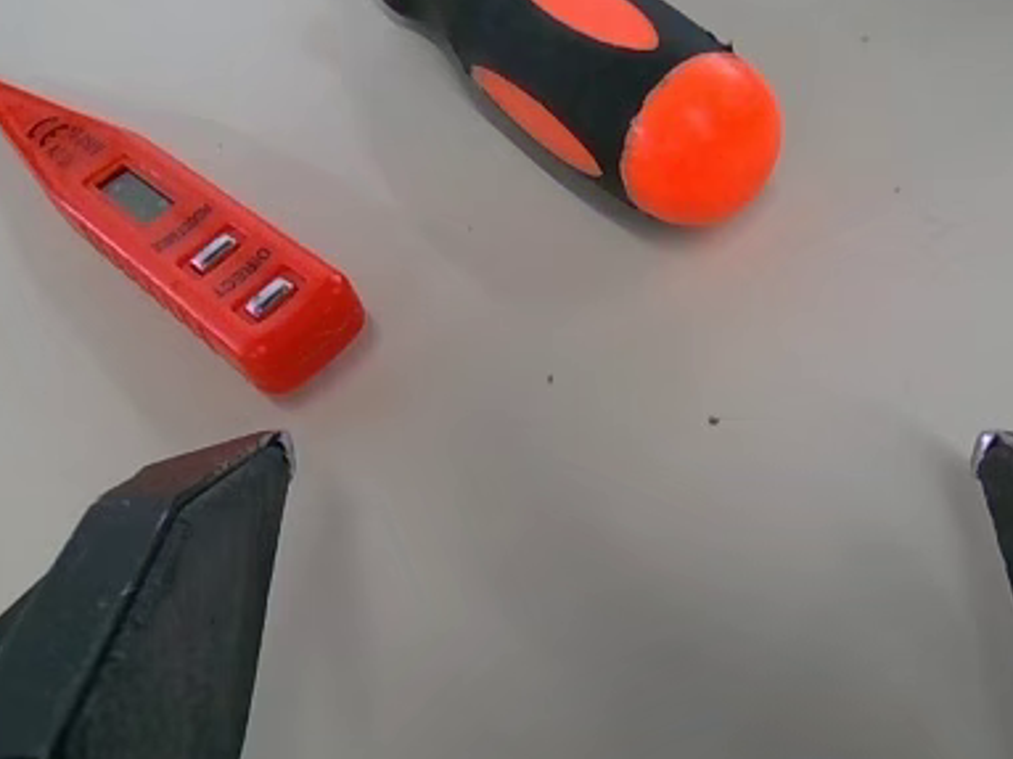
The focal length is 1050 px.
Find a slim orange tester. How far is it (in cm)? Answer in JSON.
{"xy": [263, 300], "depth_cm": 13.2}
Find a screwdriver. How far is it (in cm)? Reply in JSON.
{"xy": [591, 62], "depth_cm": 13.3}
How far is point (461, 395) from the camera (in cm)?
13.4
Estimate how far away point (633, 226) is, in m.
0.144
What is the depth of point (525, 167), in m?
0.154
